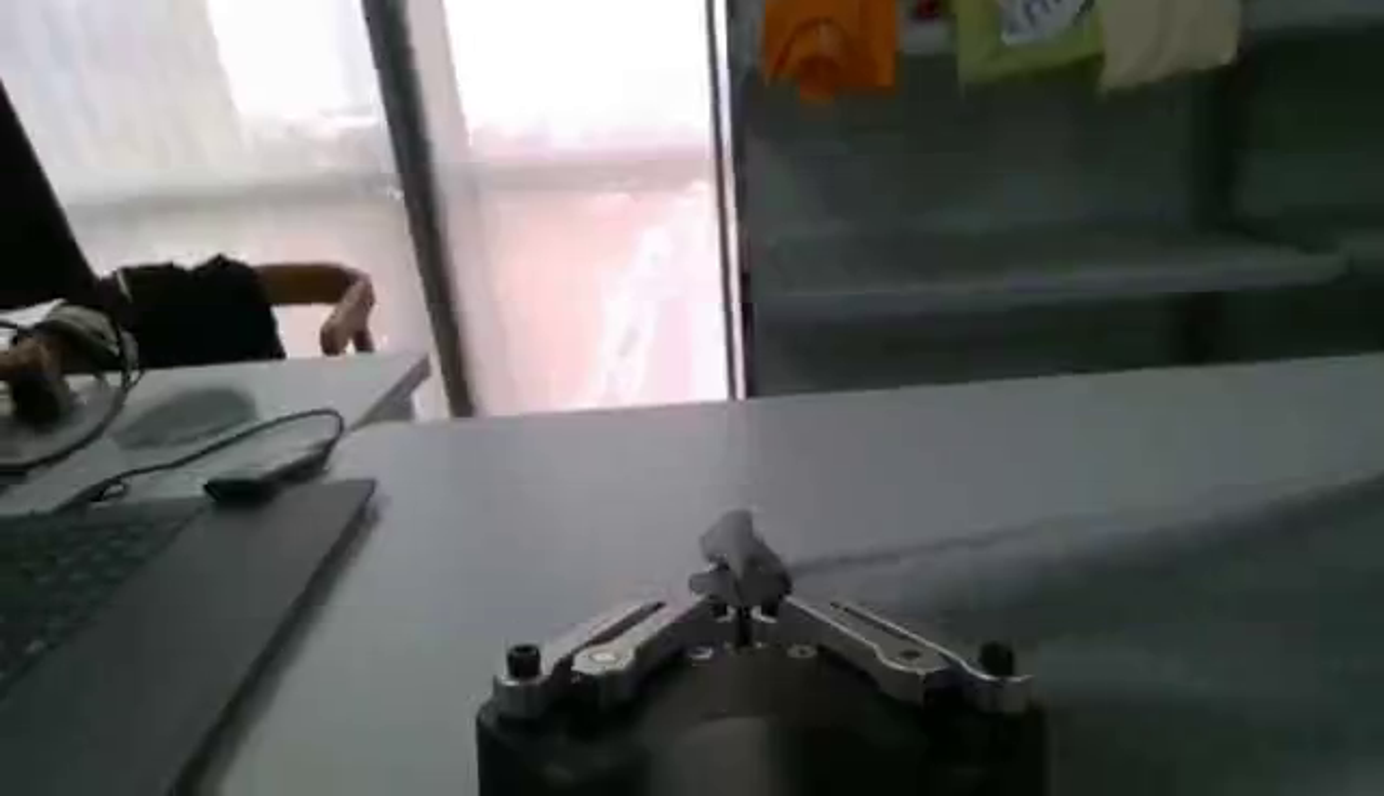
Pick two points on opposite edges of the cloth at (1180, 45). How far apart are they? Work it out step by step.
Physical size ~ 18.4 cm
Edge pixels: (1106, 45), (1238, 45)
Size in pixels = 1238 - 1106 = 132 px
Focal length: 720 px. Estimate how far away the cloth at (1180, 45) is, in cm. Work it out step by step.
Distance from the camera = focal length * physical size / size in pixels = 720 * 18.4 / 132 = 100.4 cm
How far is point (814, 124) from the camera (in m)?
1.334
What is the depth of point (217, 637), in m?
0.333
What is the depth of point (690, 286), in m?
1.648
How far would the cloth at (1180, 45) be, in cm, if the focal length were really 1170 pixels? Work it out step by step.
Distance from the camera = focal length * physical size / size in pixels = 1170 * 18.4 / 132 = 163.1 cm
